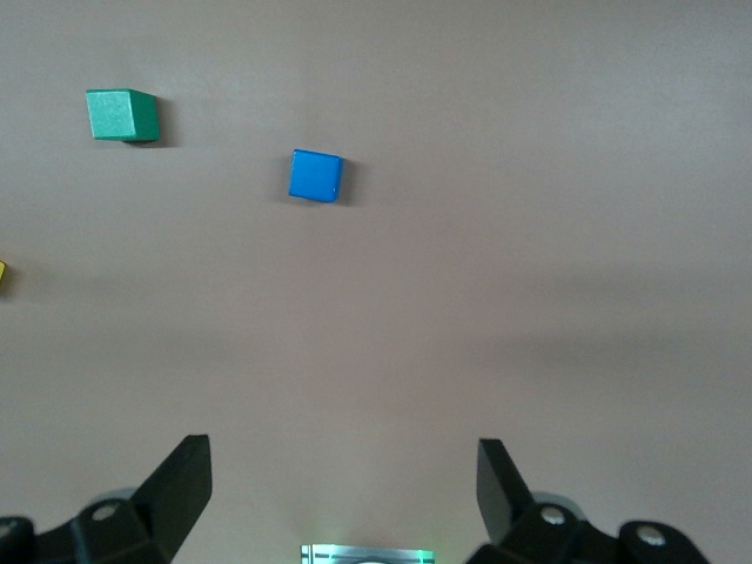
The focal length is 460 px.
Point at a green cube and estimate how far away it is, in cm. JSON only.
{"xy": [123, 112], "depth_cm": 47.0}
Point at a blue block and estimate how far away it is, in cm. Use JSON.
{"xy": [317, 170], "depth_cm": 47.8}
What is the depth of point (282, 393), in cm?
60.1
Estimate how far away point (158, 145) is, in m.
0.529
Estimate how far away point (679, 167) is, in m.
0.510
